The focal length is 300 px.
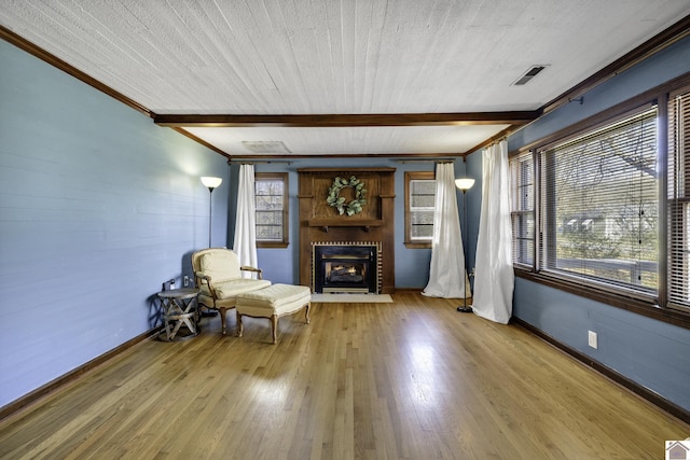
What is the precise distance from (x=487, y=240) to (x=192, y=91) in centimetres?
394

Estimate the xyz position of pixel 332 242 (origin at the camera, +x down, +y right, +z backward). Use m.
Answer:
(0.23, -0.22, -5.37)

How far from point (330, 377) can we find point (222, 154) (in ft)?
13.9

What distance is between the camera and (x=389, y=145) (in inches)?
187

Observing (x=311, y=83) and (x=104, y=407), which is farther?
(x=311, y=83)

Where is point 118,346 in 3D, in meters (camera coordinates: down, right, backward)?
(1.12, -2.17, -2.84)

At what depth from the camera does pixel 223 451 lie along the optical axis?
1611 mm

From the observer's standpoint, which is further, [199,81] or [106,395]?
[199,81]

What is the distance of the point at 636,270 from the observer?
89.4 inches

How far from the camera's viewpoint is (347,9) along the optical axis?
1.75 m

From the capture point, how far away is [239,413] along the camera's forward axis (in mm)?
1952

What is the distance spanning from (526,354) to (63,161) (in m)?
4.35

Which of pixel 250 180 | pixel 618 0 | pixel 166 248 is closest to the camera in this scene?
pixel 618 0

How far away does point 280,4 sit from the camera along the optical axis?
1.71m

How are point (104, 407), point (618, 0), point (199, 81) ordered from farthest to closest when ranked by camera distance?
point (199, 81), point (104, 407), point (618, 0)

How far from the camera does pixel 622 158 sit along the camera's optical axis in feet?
7.73

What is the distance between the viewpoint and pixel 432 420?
6.13 feet

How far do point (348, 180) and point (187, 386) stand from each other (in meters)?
3.91

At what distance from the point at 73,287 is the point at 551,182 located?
460 centimetres

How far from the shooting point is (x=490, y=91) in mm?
2811

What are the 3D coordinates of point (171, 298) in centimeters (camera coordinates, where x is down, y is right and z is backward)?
(75, -187, -321)

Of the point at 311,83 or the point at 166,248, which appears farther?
the point at 166,248

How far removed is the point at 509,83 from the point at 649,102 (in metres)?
0.97
